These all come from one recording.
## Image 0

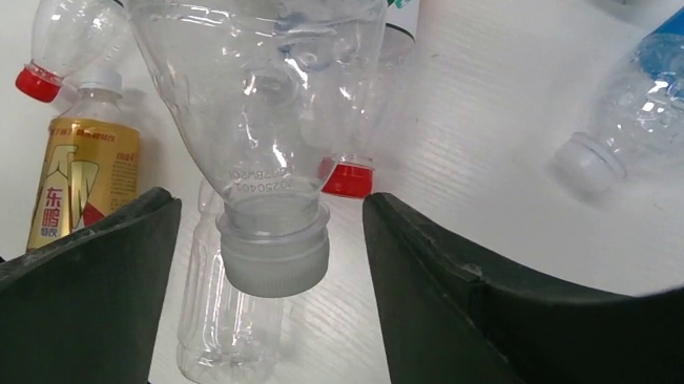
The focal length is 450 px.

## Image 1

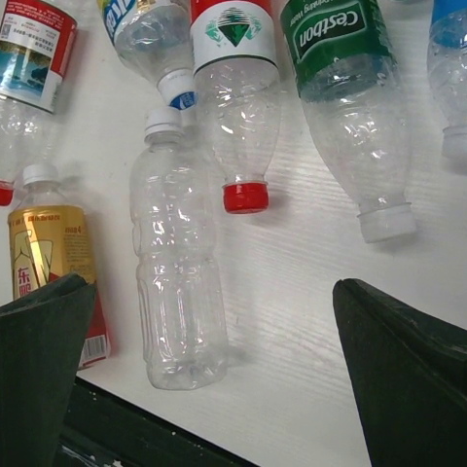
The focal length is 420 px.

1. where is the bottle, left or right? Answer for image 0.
left
